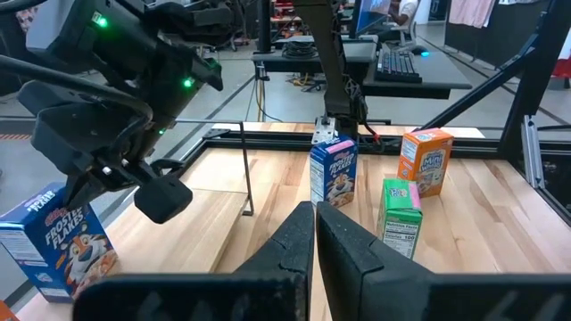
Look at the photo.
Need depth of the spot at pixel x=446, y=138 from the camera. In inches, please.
approximately 19.2 inches
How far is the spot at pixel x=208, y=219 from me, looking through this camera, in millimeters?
approximately 449 millimeters
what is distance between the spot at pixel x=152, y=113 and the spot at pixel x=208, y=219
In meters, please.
approximately 0.235 meters
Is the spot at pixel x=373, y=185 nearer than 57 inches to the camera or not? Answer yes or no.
yes
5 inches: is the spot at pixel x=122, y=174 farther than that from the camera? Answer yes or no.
yes
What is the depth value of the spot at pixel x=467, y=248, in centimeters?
approximately 43.2 centimeters
